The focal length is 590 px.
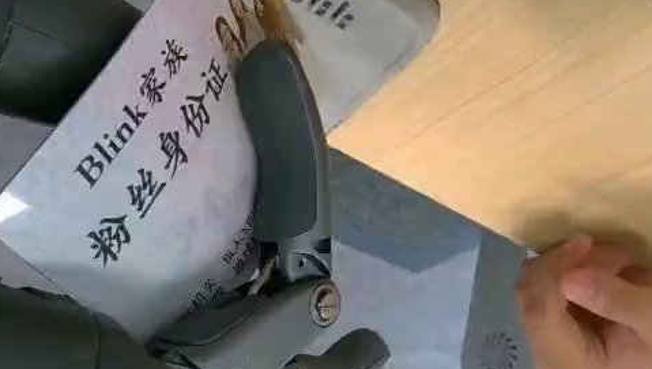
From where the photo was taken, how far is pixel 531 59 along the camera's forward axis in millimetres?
226

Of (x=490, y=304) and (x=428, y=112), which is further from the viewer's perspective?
(x=490, y=304)

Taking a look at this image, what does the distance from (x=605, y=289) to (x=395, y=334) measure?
2.445 metres

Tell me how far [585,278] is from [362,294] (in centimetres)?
201.3

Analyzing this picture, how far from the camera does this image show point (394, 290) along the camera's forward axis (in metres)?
2.250

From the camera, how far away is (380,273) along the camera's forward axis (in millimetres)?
2108

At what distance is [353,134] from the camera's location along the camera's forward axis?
26.7 centimetres

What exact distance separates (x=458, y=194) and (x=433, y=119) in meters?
0.065

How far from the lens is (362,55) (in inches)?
7.42

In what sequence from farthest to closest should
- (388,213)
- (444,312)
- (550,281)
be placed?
(444,312) > (388,213) > (550,281)

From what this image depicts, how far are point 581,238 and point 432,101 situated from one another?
138 mm

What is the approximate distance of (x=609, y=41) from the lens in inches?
8.61

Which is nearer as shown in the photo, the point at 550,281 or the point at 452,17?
the point at 452,17

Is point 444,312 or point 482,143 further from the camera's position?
point 444,312

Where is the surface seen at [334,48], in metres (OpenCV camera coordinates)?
(0.002, -0.042, 0.185)

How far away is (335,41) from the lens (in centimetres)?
18.3

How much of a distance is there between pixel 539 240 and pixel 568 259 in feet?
0.097

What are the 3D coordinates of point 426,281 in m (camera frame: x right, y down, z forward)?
(0.362, 0.354, 2.167)

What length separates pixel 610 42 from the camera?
220 millimetres

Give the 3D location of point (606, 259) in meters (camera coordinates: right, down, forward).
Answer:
(0.155, 0.042, 0.335)

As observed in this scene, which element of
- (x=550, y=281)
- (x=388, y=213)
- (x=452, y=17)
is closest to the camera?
(x=452, y=17)

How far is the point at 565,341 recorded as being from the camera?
0.323m

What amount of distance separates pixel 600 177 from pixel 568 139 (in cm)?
4.0
